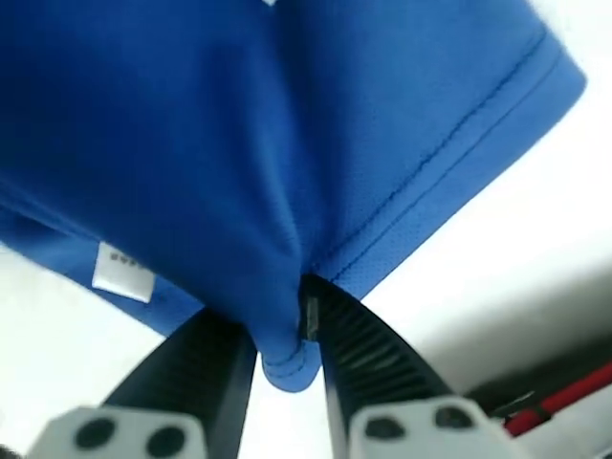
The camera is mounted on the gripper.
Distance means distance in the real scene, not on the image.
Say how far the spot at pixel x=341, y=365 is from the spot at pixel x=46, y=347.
About 13.5 cm, straight-line.

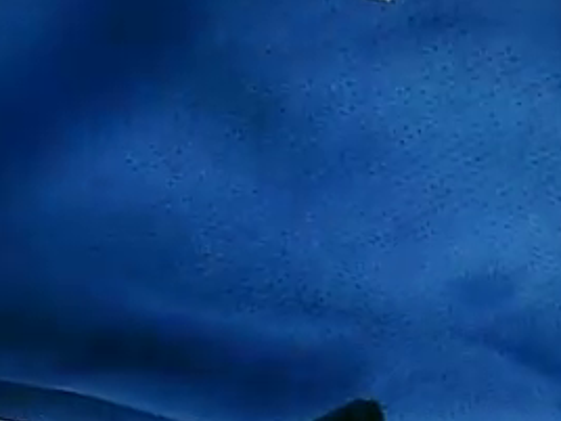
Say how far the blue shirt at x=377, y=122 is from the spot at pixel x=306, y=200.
About 1.9 cm, straight-line.

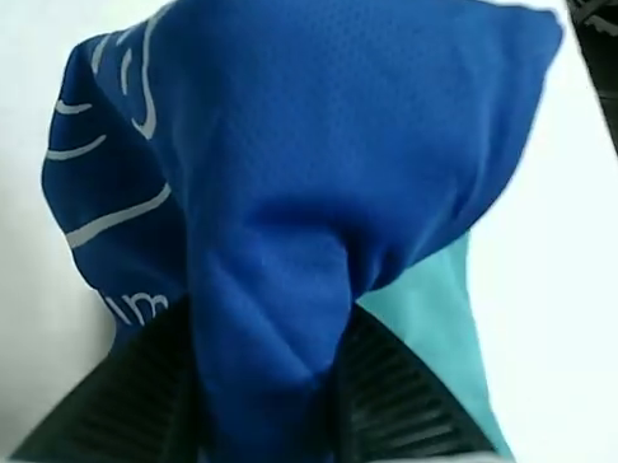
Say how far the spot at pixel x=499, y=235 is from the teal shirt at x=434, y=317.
About 15.5 cm, straight-line.

